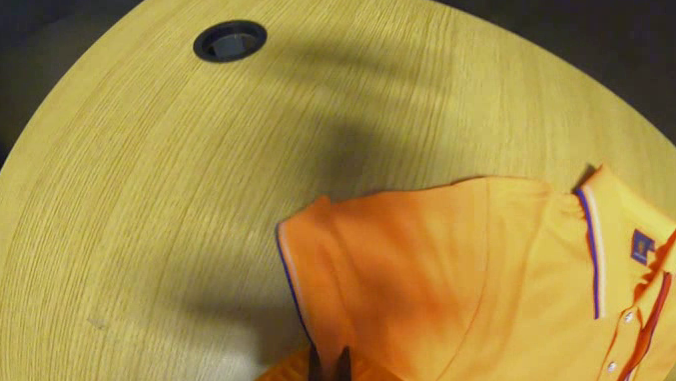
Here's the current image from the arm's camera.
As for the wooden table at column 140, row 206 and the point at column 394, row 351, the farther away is the wooden table at column 140, row 206.
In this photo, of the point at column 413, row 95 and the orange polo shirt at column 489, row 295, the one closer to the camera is the orange polo shirt at column 489, row 295.
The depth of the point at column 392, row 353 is 14.0cm.
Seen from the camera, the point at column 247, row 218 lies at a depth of 17.3cm.
